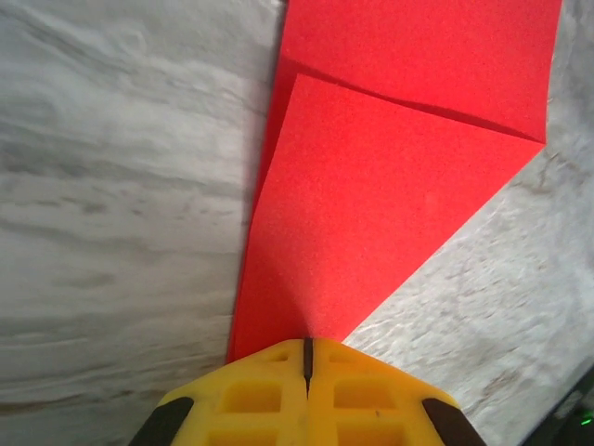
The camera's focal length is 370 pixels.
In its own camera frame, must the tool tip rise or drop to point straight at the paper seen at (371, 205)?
up
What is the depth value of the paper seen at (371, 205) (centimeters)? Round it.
9 cm
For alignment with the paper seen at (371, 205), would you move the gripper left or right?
right
